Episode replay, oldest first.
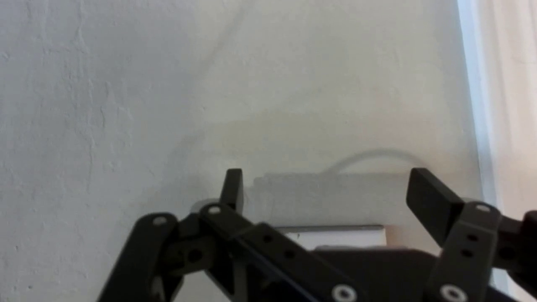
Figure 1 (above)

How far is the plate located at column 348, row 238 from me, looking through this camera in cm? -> 20.2cm
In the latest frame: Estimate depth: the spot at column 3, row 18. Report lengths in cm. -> 24.3cm
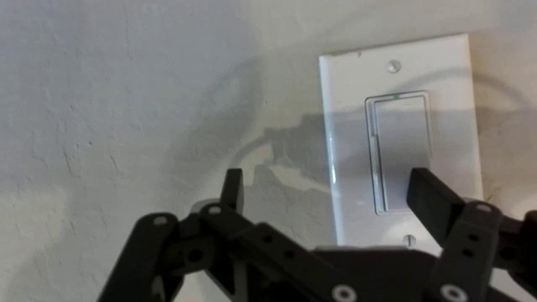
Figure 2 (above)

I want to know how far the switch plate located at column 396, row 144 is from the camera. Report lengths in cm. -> 17.1cm
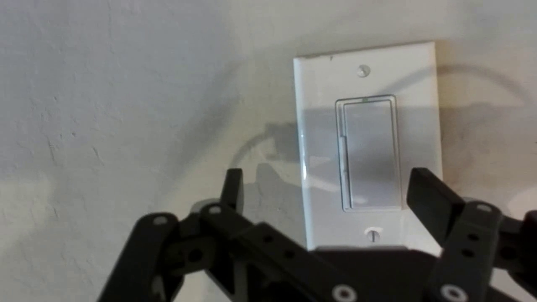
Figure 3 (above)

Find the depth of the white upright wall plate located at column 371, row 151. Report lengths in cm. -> 17.8cm
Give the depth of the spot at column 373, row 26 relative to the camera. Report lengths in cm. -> 18.4cm
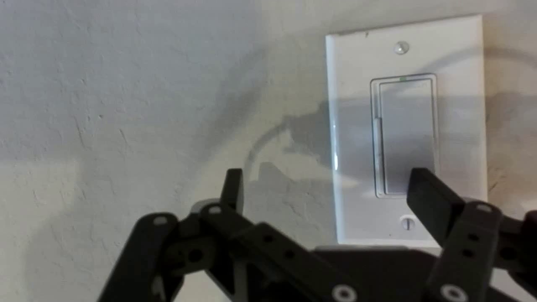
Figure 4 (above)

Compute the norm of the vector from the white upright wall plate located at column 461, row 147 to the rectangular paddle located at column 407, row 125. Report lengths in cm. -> 2.9cm
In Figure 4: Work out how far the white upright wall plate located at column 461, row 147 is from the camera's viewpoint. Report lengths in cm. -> 16.2cm
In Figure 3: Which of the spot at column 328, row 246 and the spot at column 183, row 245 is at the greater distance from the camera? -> the spot at column 328, row 246
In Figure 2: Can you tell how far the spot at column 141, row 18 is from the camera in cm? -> 20.8cm
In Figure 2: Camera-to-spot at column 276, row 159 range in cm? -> 19.3cm
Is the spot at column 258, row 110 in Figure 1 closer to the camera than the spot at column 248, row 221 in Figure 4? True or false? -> false
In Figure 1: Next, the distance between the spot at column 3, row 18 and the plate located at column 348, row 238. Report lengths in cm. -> 31.0cm
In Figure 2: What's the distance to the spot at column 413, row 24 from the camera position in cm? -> 17.7cm
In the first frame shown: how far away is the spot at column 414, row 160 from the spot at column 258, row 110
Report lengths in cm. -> 11.6cm
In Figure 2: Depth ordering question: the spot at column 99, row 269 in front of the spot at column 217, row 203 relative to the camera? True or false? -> false
